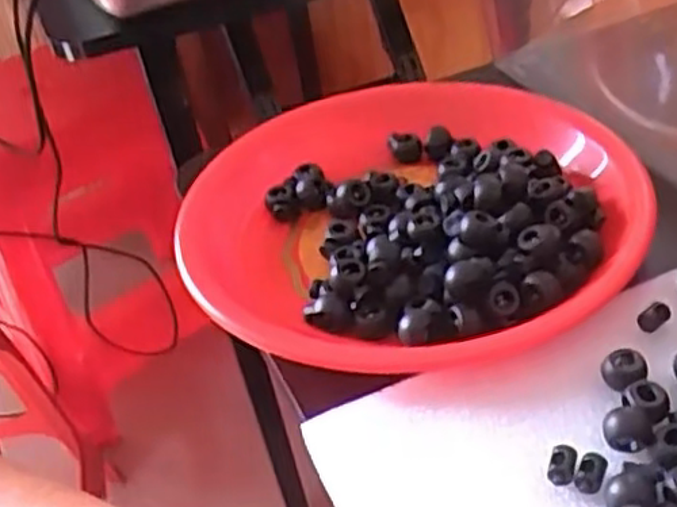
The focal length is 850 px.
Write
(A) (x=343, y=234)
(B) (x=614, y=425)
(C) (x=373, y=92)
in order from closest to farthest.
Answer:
(B) (x=614, y=425)
(A) (x=343, y=234)
(C) (x=373, y=92)

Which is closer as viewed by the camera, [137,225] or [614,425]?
[614,425]

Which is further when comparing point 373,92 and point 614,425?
point 373,92

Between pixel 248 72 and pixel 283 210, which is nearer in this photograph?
pixel 283 210

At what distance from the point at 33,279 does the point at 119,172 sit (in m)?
0.346

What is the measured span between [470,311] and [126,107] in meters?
1.030

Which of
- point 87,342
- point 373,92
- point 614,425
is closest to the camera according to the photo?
point 614,425

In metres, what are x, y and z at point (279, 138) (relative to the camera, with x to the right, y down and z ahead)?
(-0.032, -0.064, 0.494)

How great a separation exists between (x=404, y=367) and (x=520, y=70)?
29.4 cm

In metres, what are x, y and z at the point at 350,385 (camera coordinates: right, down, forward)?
(0.005, 0.054, 0.345)

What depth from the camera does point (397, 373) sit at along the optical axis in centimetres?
34.2

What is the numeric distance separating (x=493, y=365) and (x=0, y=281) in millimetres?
903

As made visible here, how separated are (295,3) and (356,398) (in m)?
0.456

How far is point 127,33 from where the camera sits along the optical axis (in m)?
0.696

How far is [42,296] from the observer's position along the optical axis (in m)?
1.128

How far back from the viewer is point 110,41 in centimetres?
70.5

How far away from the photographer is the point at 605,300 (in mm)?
357

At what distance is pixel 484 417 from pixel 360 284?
0.088 m

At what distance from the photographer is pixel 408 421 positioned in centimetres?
33.4

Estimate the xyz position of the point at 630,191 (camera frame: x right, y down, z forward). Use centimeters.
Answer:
(14.6, -3.1, 41.5)

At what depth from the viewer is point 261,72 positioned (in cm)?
84.4

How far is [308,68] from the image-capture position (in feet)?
2.725

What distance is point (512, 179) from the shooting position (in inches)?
15.98
